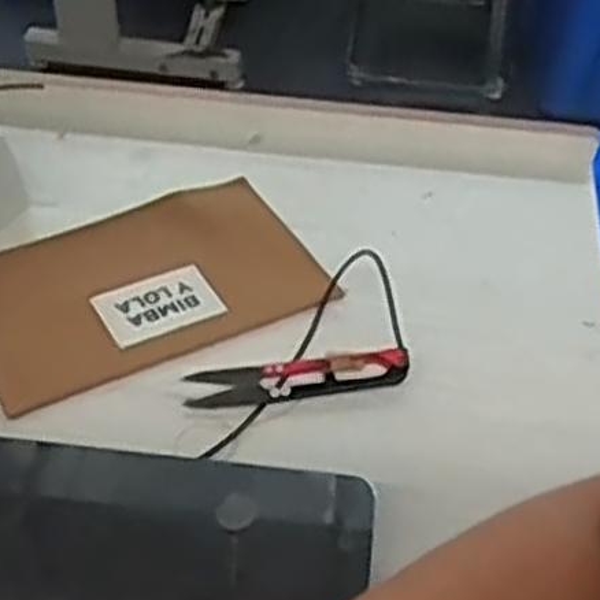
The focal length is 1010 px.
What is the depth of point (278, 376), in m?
0.469
